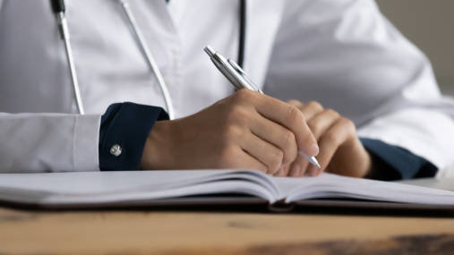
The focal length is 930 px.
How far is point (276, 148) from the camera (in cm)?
64.0
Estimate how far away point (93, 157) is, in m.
0.64
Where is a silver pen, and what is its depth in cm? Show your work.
Location: (242, 82)
Edge pixels: (208, 46), (321, 166)
Apparent span = √((321 − 208)² + (166 − 46)²) = 165 px
Real span ≈ 11.6 cm
Depth = focal length × real span ÷ apparent span = 930 × 11.6 ÷ 165 = 65.4 cm
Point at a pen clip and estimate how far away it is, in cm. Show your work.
Location: (244, 75)
Edge pixels: (228, 58), (261, 93)
Apparent span = √((261 − 228)² + (93 − 58)²) = 48 px
Real span ≈ 3.5 cm
Depth = focal length × real span ÷ apparent span = 930 × 3.5 ÷ 48 = 67.8 cm
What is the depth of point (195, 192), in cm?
50.0
